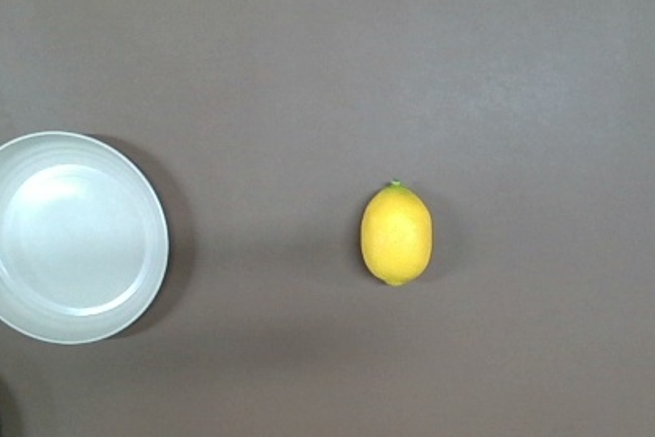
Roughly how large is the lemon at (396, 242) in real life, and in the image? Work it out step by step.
True span ≈ 9.2 cm
Edge pixels: (396, 181), (396, 284)
Span in pixels = 284 - 181 = 103 px
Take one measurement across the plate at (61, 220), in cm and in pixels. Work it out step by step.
True span ≈ 19.6 cm
Edge pixels: (62, 133), (62, 343)
Span in pixels = 343 - 133 = 210 px
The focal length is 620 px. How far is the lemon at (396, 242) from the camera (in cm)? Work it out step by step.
Depth = focal length * true span / span in pixels = 620 * 9.2 / 103 = 55.4 cm
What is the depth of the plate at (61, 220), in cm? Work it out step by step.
Depth = focal length * true span / span in pixels = 620 * 19.6 / 210 = 57.9 cm
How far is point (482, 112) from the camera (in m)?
0.564
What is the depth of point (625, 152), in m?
0.567
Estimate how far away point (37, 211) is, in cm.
57.8
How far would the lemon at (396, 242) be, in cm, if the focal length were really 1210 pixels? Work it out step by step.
Depth = focal length * true span / span in pixels = 1210 * 9.2 / 103 = 108.1 cm
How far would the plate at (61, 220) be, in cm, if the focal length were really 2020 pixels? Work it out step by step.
Depth = focal length * true span / span in pixels = 2020 * 19.6 / 210 = 188.5 cm
